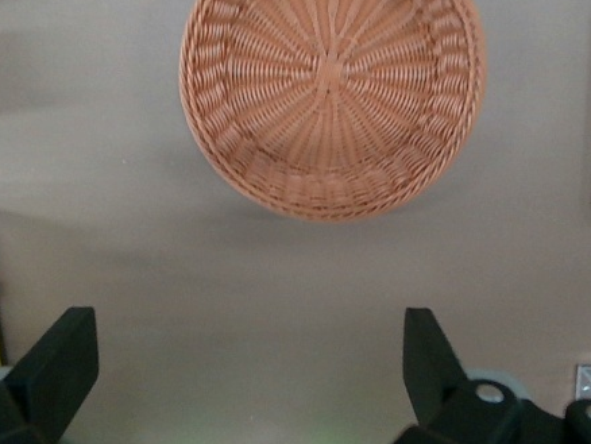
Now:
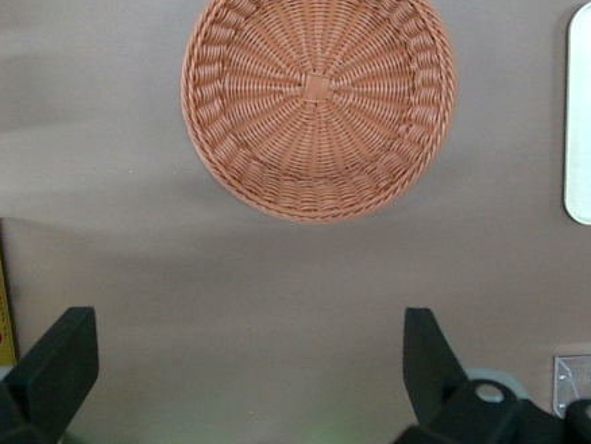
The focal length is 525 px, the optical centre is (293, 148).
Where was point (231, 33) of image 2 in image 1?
[235, 10]
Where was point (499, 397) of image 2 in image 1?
on the gripper
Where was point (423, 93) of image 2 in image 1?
[446, 81]
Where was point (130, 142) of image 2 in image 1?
[123, 129]
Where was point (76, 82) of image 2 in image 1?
[64, 63]
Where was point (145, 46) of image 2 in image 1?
[140, 24]
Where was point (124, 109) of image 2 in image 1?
[117, 94]
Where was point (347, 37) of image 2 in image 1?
[364, 17]
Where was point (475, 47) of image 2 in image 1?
[505, 31]
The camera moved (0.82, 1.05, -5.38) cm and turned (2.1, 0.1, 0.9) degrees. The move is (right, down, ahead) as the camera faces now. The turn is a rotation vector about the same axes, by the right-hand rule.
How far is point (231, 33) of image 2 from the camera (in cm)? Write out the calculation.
Match in image 1: (235, 10)
Lens distortion: small
Without the rotation = (235, 10) rotated by (-2.1, -0.1, -0.9) degrees = (233, 31)
Parallax in x = 233 - 231 = 2 px, too small to triangulate
Depth by eye: about 58.2 cm
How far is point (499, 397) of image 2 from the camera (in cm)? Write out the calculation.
Match in image 1: it moves with the camera, so can't triangulate
Depth by eye: about 10.1 cm
